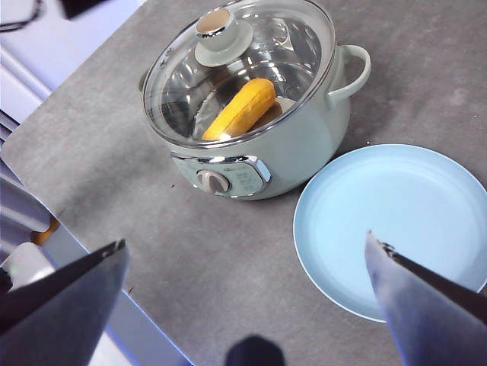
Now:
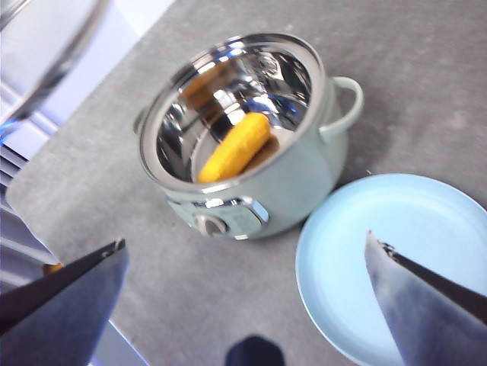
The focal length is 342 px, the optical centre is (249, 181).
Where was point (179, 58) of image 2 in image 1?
[184, 25]
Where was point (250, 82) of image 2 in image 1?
[259, 50]
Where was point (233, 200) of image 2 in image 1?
[238, 157]
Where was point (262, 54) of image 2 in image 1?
[273, 20]
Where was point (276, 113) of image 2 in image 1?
[281, 82]
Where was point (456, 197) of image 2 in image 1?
[451, 167]
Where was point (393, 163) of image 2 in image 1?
[392, 135]
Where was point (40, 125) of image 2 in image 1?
[34, 89]
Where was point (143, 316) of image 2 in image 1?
[141, 269]
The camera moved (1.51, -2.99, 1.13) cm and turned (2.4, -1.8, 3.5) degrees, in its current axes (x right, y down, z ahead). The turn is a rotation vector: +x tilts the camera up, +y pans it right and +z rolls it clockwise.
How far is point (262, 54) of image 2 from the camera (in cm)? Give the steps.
In image 1: (273, 20)
Lens distortion: small
With the camera's turn undone = (273, 20) rotated by (-2.4, 1.8, -3.5) degrees = (274, 35)
Parallax in y = 35 - 54 = -19 px
Pixels from centre = 35 - 181 = -146 px
Depth = (focal length * move down - pixels from centre * move ahead) / parallax = (342 * (-2.99) - (-146) * 1.13) / (-19) = (-1022.58 - (-164.98)) / (-19) = -857.6 / (-19) = 45.1 cm
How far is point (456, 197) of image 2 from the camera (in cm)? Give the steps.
In image 1: (451, 167)
Lens distortion: small
With the camera's turn undone = (451, 167) rotated by (-2.4, 1.8, -3.5) degrees = (465, 168)
Parallax in y = 168 - 197 = -29 px
Pixels from centre = 168 - 181 = -13 px
Depth = (focal length * move down - pixels from centre * move ahead) / parallax = (342 * (-2.99) - (-13) * 1.13) / (-29) = (-1022.58 - (-14.69)) / (-29) = -1007.89 / (-29) = 34.8 cm
